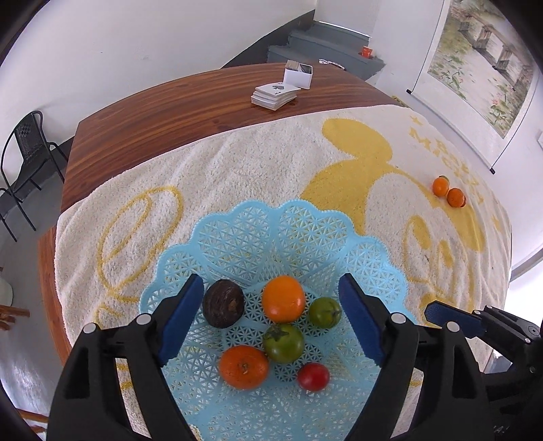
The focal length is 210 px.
The distance between the lens and point x=286, y=92 is 38.8cm.
As the crow flies, point x=330, y=174 to point x=283, y=141 is 9.2cm.
Measured from the camera, point x=283, y=141 is 31.2cm away.
